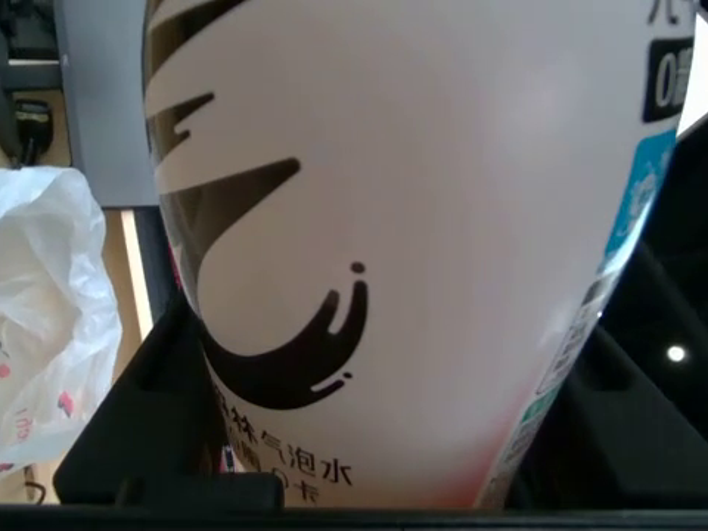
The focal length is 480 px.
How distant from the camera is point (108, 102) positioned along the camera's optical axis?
761 mm

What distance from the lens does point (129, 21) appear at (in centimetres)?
81.6

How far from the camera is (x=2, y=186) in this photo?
313 millimetres

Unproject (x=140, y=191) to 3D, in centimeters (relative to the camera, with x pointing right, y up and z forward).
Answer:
(-33.8, 11.8, 74.4)

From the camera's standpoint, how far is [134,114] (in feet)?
2.54

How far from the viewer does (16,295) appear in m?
0.51

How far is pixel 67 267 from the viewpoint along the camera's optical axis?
46.4 centimetres

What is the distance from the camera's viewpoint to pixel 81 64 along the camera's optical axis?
2.482 ft

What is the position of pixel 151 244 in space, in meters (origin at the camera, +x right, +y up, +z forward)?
(-0.322, 0.034, 0.746)

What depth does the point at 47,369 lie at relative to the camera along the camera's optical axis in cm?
47.9

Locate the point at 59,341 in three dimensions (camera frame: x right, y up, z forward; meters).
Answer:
(-0.322, -0.083, 0.508)

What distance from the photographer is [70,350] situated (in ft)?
1.64
